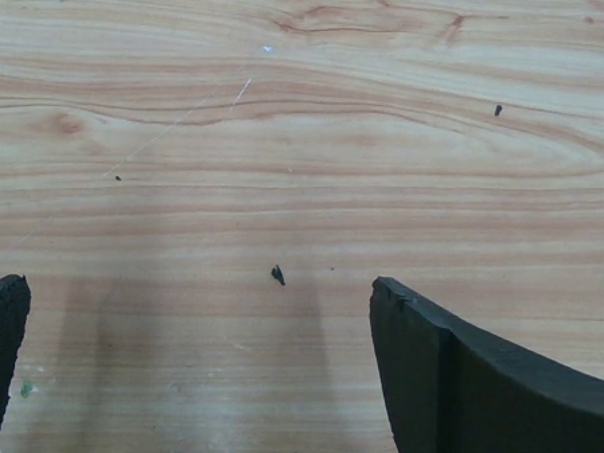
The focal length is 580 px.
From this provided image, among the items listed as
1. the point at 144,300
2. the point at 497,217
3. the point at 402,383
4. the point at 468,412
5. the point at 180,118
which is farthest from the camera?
the point at 497,217

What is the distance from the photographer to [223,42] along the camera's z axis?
221mm

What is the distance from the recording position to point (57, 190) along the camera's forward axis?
0.182 metres

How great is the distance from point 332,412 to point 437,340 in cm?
8.8

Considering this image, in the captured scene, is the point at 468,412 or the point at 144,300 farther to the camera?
the point at 144,300

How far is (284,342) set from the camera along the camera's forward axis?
188 mm

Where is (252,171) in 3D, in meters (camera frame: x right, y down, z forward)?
(-0.018, -0.020, 0.205)

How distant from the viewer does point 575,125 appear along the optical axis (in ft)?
0.841

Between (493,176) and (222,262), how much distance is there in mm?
113

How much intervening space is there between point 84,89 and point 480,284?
158mm

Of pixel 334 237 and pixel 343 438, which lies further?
pixel 334 237

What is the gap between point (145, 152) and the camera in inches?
7.71

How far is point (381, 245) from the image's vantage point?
0.211m

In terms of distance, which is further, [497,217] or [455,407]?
[497,217]

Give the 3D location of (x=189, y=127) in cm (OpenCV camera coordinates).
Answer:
(-4.1, -3.6, 20.4)

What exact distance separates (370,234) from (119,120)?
0.098m

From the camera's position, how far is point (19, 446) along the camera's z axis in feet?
0.508

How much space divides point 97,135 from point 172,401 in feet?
0.304

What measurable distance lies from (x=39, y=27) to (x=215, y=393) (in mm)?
144

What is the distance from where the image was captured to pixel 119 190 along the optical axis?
18.8 cm

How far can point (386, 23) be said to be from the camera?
0.247 meters

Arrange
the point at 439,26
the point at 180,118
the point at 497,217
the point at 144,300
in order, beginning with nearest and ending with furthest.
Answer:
the point at 144,300
the point at 180,118
the point at 497,217
the point at 439,26

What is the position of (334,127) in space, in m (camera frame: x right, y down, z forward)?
(0.011, -0.038, 0.222)
